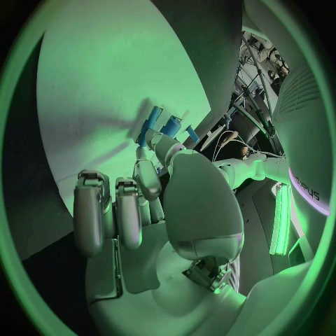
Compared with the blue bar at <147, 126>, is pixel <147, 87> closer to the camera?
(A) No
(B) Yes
B
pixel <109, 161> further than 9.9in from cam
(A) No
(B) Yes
A
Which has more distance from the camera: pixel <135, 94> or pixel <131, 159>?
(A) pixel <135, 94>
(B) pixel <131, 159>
B
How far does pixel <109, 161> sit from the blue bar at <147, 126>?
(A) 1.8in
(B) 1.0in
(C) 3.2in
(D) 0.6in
C
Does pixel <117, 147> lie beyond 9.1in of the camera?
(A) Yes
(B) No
B
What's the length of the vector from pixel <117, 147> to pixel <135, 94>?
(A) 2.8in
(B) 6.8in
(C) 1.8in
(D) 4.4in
A
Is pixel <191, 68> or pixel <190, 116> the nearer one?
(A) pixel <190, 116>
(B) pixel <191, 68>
B
